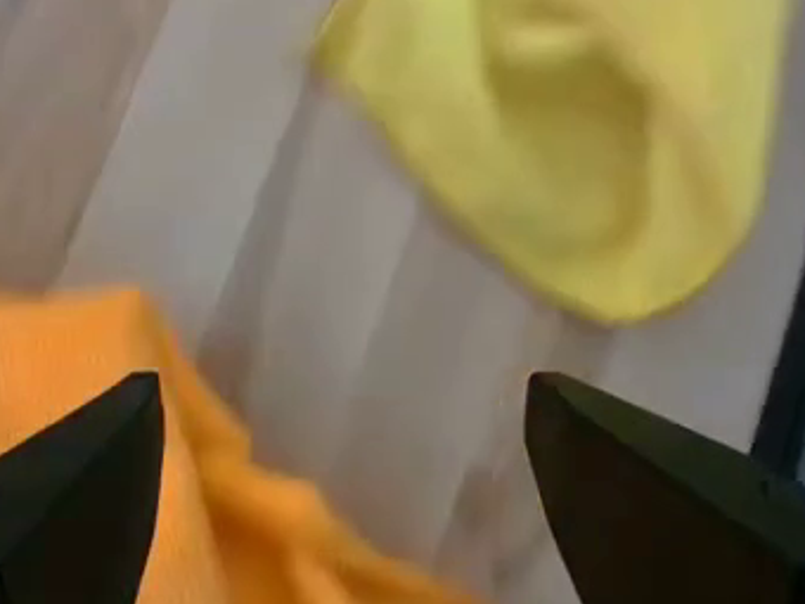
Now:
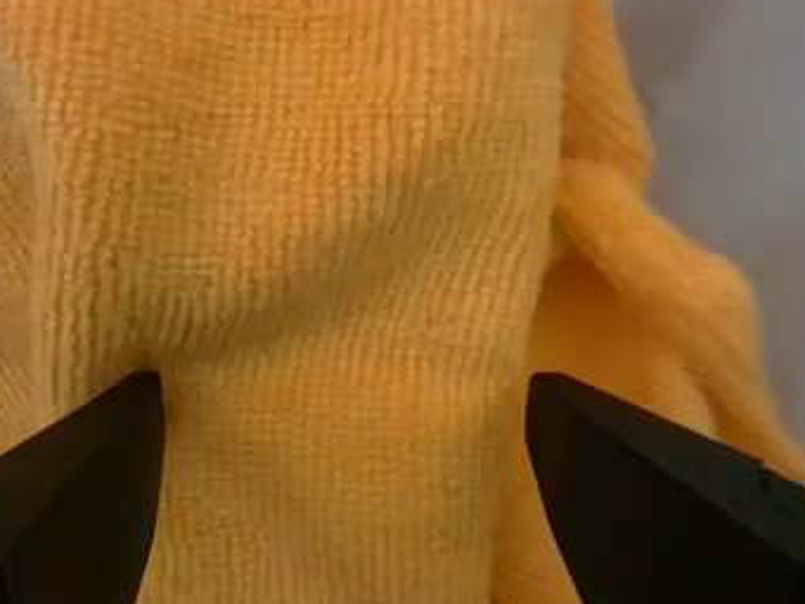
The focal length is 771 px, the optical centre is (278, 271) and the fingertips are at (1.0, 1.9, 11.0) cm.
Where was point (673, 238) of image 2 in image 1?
[272, 480]
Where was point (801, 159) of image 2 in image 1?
[338, 394]
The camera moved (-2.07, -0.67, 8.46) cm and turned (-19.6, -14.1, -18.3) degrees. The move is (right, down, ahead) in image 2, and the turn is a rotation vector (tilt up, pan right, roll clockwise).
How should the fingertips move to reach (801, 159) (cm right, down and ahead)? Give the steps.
Match in image 1: (338, 394)
Lens distortion: small
Corrected for the turn = (338, 394) rotated by (19.6, 14.1, 18.3) degrees = (534, 175)
Parallax in x = 534 - 801 = -267 px
Pixels from centre = 534 - 278 = 256 px
Depth = (focal length * move right - pixels from centre * move ahead) / parallax = (771 * (-2.07) - 256 * 8.46) / (-267) = (-1595.97 - 2165.76) / (-267) = -3761.73 / (-267) = 14.1 cm
Right of the camera = (x - centre x) * depth / focal length = (801 - 278) * 14.1 / 771 = 9.6 cm
Down from the camera = (y - centre y) * depth / focal length = (159 - 271) * 14.1 / 771 = -2.0 cm
Offset = (right, down, depth) - fingertips = (9.6, -2.0, 14.1) - (1.0, 1.9, 11.0) = (8.6, -3.9, 3.1) cm
If I closed now, would that point be between the fingertips? no
